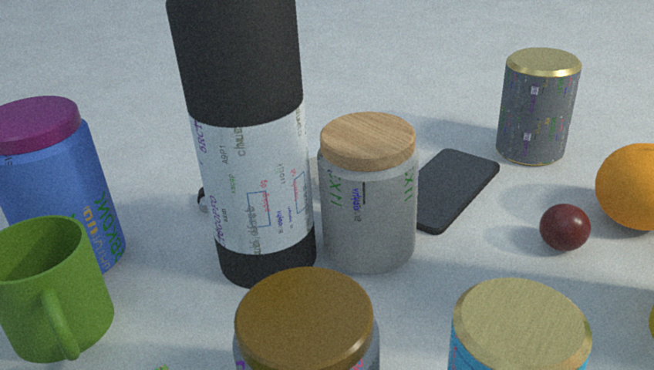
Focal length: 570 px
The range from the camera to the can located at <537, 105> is 573 mm.
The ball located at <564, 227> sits 475 mm from the camera.
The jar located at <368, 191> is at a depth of 434 mm.
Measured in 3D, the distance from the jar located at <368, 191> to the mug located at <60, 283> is 231 mm.
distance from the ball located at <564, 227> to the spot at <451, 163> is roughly 166 mm
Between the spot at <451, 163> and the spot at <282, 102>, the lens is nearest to the spot at <282, 102>.
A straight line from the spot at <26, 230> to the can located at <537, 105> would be 480 mm long.
